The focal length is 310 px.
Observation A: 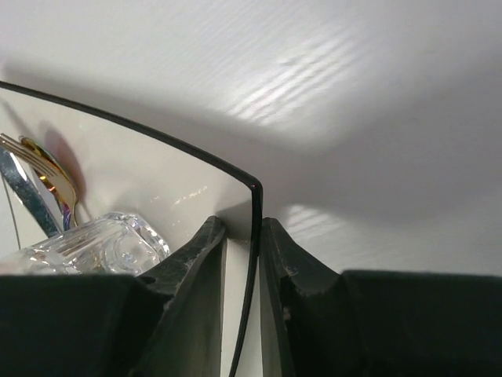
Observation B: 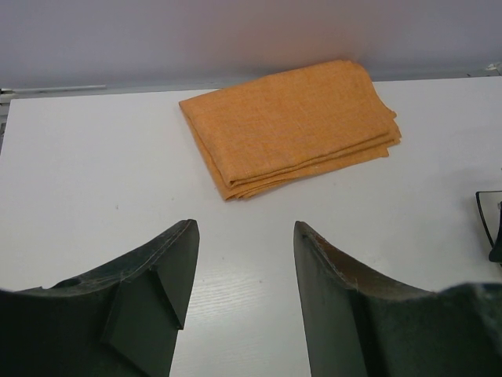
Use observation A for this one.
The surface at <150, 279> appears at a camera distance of 2.9 inches.
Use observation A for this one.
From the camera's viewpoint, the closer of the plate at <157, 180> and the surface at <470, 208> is the surface at <470, 208>.
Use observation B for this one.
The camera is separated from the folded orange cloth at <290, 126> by 23.2 inches.
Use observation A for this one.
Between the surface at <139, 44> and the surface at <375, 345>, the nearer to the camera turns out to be the surface at <375, 345>.
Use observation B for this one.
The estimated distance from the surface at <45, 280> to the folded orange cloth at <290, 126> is 18.8 inches.
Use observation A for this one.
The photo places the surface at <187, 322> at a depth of 2.6 inches.
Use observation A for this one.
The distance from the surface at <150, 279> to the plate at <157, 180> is 4.2 inches.
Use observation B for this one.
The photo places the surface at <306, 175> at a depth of 21.9 inches.
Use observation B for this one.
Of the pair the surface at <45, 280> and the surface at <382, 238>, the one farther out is the surface at <382, 238>.
